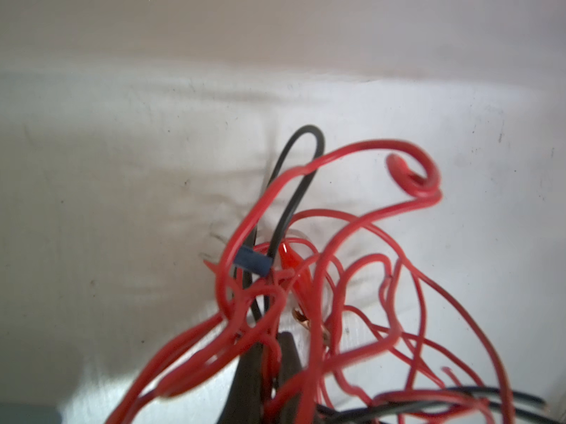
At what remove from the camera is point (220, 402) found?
12.1cm

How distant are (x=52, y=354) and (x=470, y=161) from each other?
30.0 centimetres

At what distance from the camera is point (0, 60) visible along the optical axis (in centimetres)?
7.9

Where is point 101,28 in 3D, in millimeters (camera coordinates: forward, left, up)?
(91, 73, 69)

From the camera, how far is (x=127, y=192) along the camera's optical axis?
98mm

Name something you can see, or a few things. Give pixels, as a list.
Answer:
- red clip [288,257]
- small blue sleeve [252,262]

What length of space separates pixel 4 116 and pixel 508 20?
0.375 meters

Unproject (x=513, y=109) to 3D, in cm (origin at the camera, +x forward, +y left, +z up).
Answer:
(25.0, -22.8, 9.6)

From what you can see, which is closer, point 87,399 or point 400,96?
point 87,399

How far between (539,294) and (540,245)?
0.171 feet

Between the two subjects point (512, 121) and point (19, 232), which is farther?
point (512, 121)

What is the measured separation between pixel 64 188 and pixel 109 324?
5.5cm

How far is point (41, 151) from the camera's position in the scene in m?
0.085

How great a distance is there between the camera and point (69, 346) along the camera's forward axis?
91 mm

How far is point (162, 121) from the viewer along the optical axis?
103 mm

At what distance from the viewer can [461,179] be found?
0.211 metres

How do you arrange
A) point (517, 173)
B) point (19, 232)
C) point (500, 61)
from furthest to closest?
point (517, 173) > point (500, 61) > point (19, 232)

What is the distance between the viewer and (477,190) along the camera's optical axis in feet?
0.732
